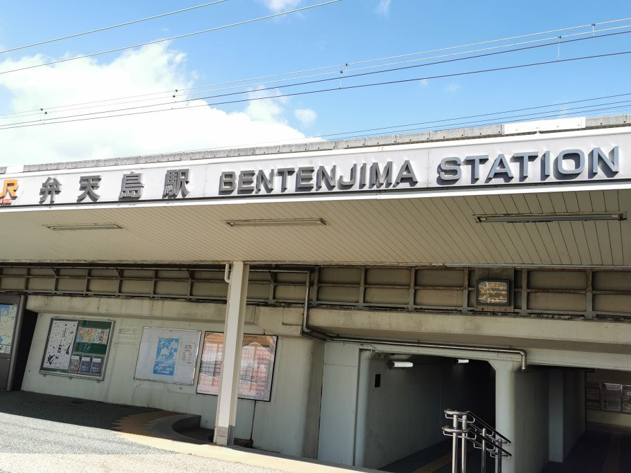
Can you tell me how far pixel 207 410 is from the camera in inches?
495

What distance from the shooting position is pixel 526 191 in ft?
18.3

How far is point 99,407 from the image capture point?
12523 mm

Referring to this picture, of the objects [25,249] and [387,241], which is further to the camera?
[25,249]

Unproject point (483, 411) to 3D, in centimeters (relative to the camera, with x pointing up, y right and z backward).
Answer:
(-637, 612, -1931)

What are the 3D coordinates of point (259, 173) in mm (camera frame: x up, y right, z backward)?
(832, -740, -7035)

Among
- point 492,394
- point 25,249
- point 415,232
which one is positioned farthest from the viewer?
point 492,394

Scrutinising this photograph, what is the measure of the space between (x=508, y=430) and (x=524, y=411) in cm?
131

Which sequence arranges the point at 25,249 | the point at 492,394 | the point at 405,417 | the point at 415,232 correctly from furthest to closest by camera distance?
the point at 492,394
the point at 405,417
the point at 25,249
the point at 415,232

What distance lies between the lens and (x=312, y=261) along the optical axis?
1004cm

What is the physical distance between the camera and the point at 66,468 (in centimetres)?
673

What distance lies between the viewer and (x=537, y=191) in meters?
5.55

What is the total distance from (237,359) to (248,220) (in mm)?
3308

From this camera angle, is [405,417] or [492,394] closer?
[405,417]

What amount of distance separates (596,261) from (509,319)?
2074 millimetres

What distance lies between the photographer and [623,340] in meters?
8.89

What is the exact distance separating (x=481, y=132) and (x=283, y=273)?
6913mm

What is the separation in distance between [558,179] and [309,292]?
6.92 meters

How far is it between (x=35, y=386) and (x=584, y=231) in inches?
560

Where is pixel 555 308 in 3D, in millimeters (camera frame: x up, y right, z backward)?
(-1288, 4325, -9523)

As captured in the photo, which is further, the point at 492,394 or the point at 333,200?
the point at 492,394

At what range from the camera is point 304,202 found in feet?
22.2

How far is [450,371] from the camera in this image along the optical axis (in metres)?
16.6
